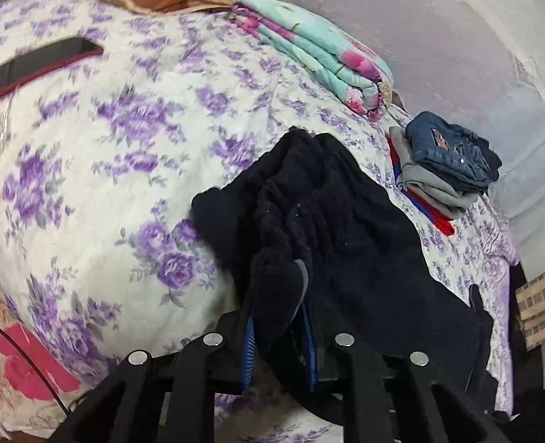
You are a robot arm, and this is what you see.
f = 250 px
Depth check: which is nearer the camera, the bed seen at (92,164) or the point at (104,345)? Answer: I'd say the point at (104,345).
